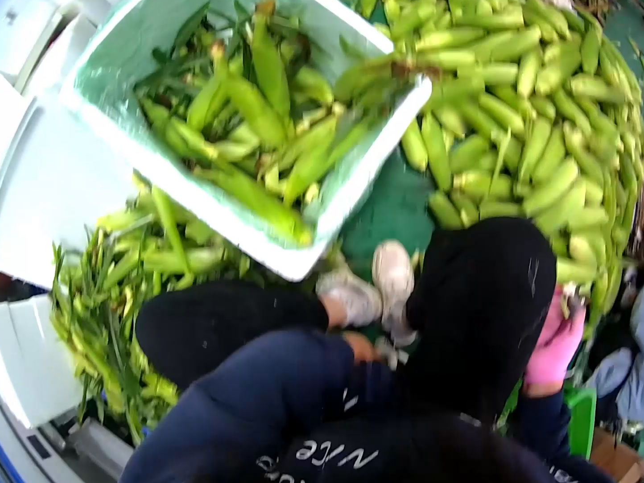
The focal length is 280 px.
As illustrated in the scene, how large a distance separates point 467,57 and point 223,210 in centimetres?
70.9

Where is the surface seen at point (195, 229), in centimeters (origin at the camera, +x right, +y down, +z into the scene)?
(-30.6, -2.9, 61.5)

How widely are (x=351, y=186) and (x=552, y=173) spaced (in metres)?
0.498

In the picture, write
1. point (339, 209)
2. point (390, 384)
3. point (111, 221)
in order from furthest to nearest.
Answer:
point (111, 221) → point (339, 209) → point (390, 384)

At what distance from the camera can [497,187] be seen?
57.5cm

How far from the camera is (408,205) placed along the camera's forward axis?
69.9cm

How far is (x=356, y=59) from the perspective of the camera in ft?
1.303

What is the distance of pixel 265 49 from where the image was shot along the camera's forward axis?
36.3 cm

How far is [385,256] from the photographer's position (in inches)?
24.90

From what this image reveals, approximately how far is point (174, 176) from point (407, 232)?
57.2cm

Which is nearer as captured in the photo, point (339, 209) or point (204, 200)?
point (204, 200)

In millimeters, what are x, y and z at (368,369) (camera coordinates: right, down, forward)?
(71, 203, 396)

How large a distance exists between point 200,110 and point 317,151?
10.28 inches

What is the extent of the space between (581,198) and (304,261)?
655 mm

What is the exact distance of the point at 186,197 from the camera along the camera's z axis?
14.48 inches

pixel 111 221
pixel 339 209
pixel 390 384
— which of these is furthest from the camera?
pixel 111 221

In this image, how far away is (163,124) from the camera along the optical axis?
17.81 inches

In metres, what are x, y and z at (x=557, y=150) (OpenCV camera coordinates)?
(0.564, -0.217, 0.450)

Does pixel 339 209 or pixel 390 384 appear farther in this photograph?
pixel 339 209

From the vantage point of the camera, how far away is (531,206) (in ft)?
1.601

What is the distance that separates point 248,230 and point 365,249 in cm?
39.5

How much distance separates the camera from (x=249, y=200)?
0.464m
